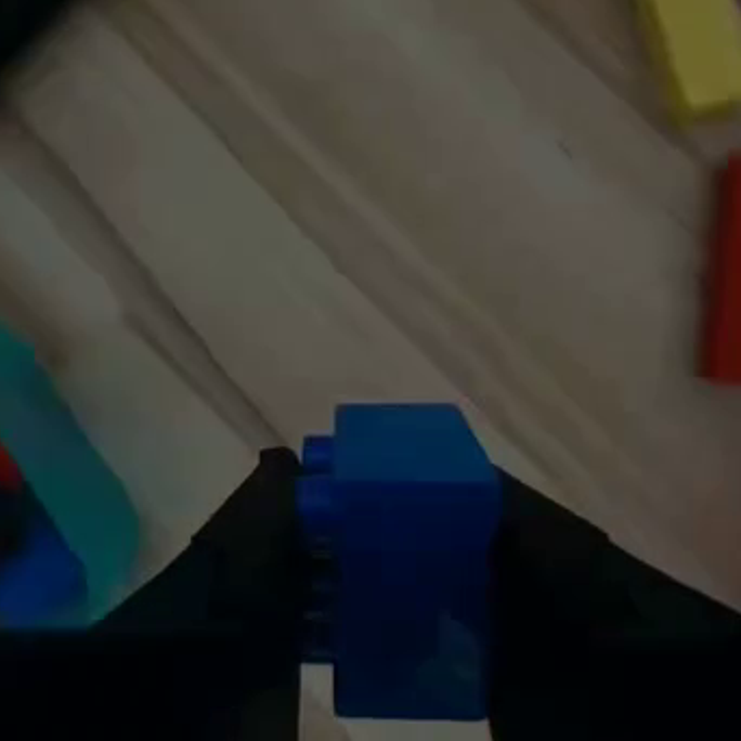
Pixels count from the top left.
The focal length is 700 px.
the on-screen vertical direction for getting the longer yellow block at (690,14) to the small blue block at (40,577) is down
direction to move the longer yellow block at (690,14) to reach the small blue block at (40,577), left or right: left
